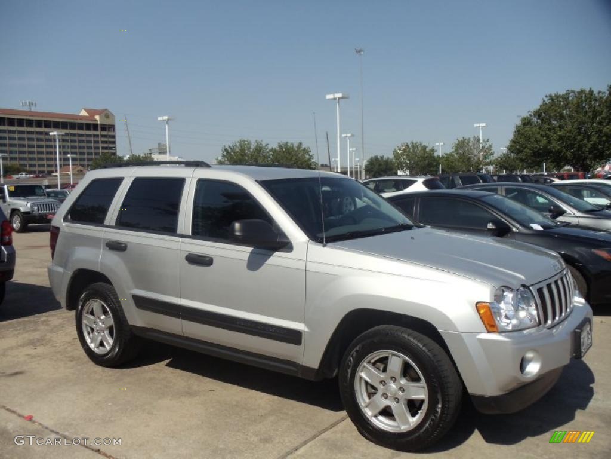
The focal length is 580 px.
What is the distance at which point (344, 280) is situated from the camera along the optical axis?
3.76m

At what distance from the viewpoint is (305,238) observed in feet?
13.2

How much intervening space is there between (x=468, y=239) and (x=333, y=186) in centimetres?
119

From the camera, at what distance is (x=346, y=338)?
395 centimetres

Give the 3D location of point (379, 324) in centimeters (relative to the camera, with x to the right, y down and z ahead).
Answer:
(49, 62, 379)

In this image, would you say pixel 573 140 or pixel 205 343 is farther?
pixel 573 140

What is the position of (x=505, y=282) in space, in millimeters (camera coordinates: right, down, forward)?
(1191, 319, 3441)

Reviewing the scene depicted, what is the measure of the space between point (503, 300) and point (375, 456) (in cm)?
124

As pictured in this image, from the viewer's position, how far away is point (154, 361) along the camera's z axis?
5.55 metres

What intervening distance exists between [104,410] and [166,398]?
1.55ft

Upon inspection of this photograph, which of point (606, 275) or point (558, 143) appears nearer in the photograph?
point (606, 275)

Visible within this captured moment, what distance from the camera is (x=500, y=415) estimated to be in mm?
4164

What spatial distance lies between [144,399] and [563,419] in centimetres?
313

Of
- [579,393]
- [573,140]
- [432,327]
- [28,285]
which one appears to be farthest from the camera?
[573,140]

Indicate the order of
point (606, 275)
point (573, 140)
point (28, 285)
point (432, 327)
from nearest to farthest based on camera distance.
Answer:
point (432, 327) → point (606, 275) → point (28, 285) → point (573, 140)

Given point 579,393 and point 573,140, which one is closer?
point 579,393

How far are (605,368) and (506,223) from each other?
2491 mm

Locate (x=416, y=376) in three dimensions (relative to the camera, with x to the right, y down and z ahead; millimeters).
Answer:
(690, 911, 3574)

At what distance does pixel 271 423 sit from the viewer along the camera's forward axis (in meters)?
4.09

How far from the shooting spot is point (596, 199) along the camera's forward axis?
12609mm

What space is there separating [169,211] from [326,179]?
135 cm

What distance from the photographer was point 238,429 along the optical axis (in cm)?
399

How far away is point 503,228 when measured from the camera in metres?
7.10
